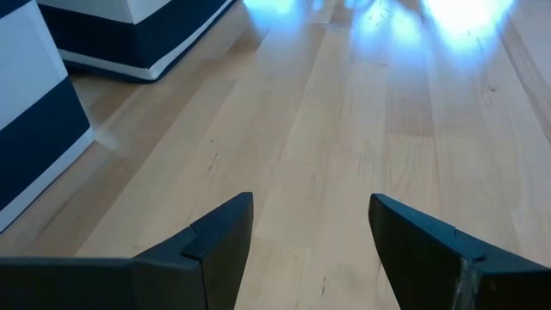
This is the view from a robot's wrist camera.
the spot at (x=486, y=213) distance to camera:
22 cm
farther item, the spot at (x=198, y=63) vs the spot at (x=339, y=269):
The spot at (x=198, y=63)
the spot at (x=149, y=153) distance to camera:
30 cm
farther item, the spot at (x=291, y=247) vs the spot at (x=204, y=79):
The spot at (x=204, y=79)
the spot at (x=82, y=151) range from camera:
31 cm
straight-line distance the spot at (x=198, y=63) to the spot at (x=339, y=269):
35 cm
